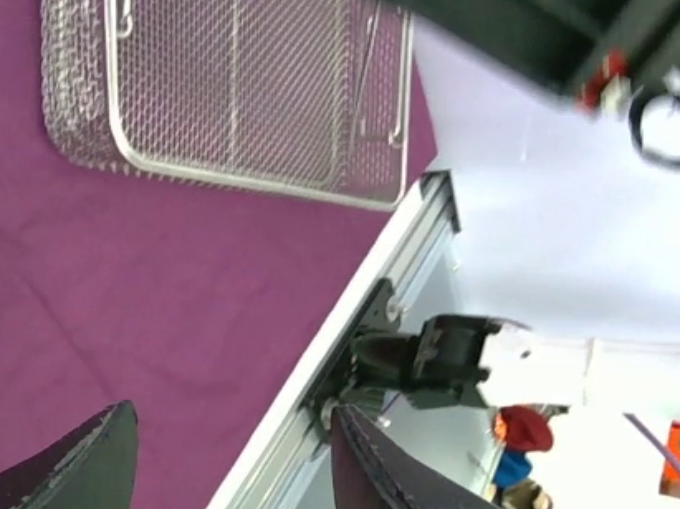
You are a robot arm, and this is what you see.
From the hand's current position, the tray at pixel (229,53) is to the left.
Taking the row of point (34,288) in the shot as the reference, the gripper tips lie below it.
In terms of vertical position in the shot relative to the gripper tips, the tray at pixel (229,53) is further up.
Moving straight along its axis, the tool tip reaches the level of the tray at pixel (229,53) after 38.9 centimetres.
